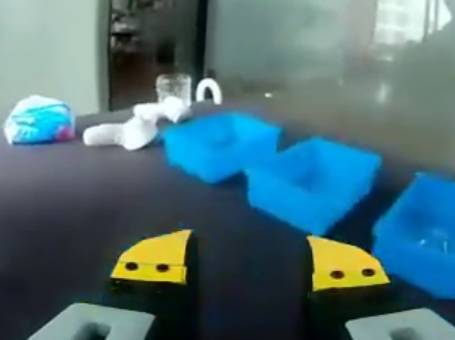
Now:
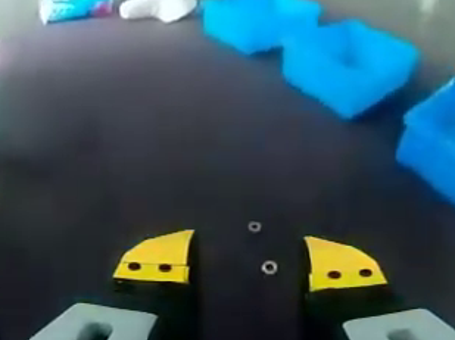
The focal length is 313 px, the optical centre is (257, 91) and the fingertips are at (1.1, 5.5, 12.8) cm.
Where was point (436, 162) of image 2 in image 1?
[411, 264]
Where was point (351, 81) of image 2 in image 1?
[318, 203]
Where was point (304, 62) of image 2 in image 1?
[268, 188]
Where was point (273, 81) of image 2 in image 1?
[240, 210]
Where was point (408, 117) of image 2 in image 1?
[377, 228]
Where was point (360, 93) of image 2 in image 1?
[327, 210]
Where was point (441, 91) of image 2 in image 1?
[406, 193]
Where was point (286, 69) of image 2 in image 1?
[251, 196]
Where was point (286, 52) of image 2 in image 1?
[249, 178]
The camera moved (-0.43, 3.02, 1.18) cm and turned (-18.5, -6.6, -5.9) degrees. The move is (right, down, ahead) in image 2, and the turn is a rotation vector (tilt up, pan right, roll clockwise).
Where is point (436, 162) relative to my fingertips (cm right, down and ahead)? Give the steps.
In image 1: (411, 264)
Lens distortion: too large to triangulate
Depth ≈ 24.0 cm
Right of the camera ≈ 15.9 cm
Down from the camera ≈ 6.3 cm
From the fingertips = (right, down, depth) − fingertips = (15.9, 6.3, 24.0) − (1.1, 5.5, 12.8) = (14.8, 0.8, 11.2) cm
If I closed now, would that point be between the fingertips? no
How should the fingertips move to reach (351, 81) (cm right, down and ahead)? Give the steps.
In image 1: (318, 203)
Lens distortion: too large to triangulate
Depth ≈ 30.8 cm
Right of the camera ≈ 9.6 cm
Down from the camera ≈ -1.0 cm
From the fingertips = (right, down, depth) − fingertips = (9.6, -1.0, 30.8) − (1.1, 5.5, 12.8) = (8.5, -6.5, 18.0) cm
If I closed now, would that point be between the fingertips? no
